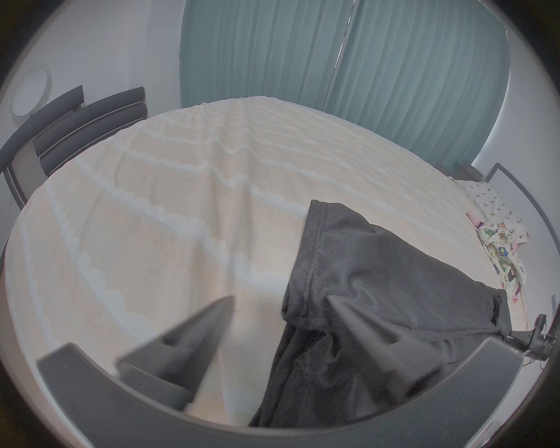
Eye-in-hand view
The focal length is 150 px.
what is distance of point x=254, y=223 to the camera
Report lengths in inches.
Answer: Approx. 4.7 in
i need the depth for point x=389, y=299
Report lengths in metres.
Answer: Approx. 0.086 m
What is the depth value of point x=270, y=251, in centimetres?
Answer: Approx. 10.9 cm
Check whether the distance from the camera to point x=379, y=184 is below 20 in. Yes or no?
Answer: Yes
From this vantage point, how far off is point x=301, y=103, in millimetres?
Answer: Approx. 1134 mm
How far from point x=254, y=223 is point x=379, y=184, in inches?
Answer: Approx. 9.3 in
